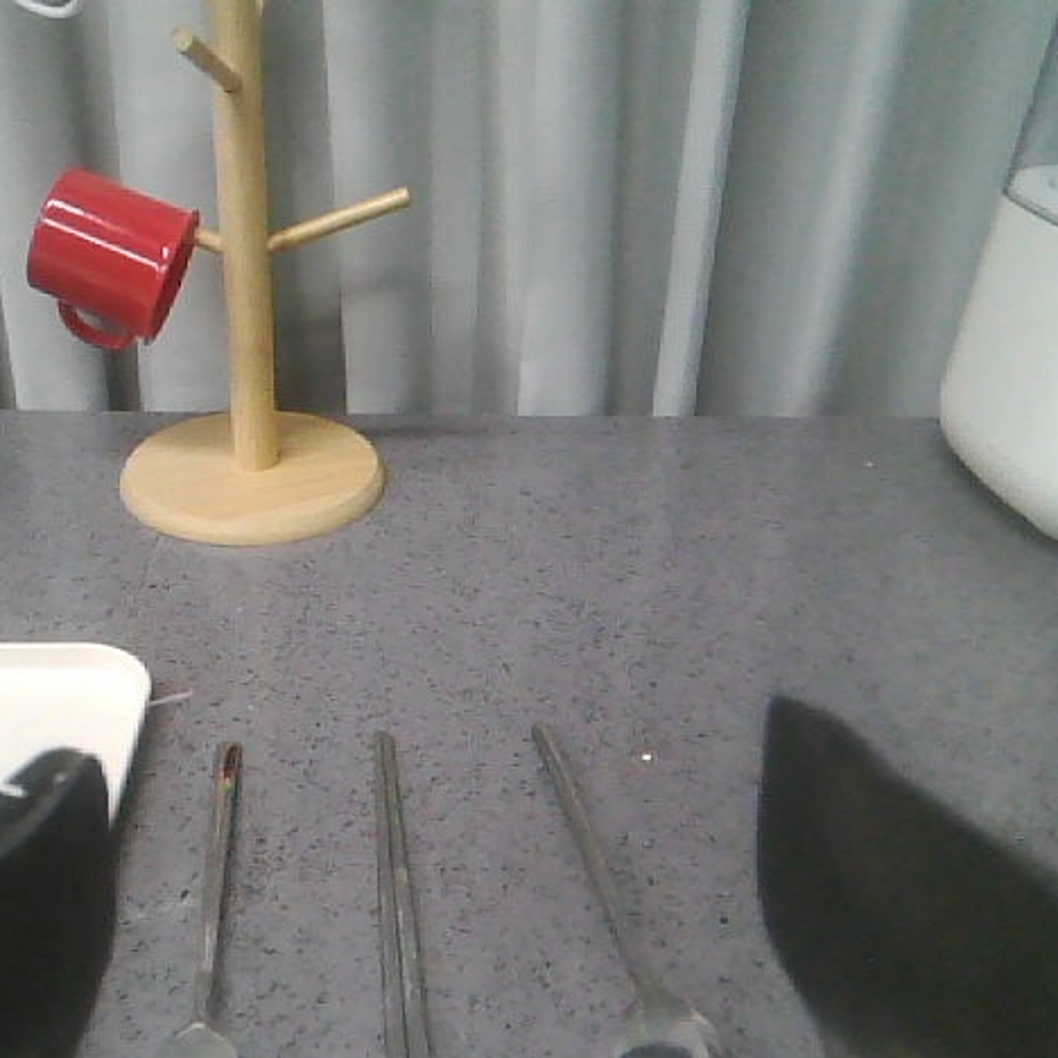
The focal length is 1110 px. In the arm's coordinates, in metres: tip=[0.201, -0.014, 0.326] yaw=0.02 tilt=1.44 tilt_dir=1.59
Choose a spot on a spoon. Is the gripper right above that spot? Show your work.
Spoon: at (670, 1045)
Going straight down, the gripper lands: below the picture
Gap right in the picture ≈ 0.064 m
Gap up in the picture ≈ 0.137 m
Picture right, in the arm's axes = (cos(yaw), sin(yaw)) = (cos(0.02), sin(0.02)) = (1.000, 0.020)
Picture up, in the arm's axes = (-sin(yaw), cos(yaw)) = (-0.020, 1.000)
Move = gap right × picture right + gap up × picture up = 0.064 × (1.000, 0.020) + 0.137 × (-0.020, 1.000) = (0.061, 0.138) m
New position = tip + move = (0.201, -0.014) + (0.061, 0.138) = (0.262, 0.124) m
Length of the move = √(0.061² + 0.138²) = 0.151 m
Lined up (within 0.02 m)? 0.151 ≥ 0.02, so no
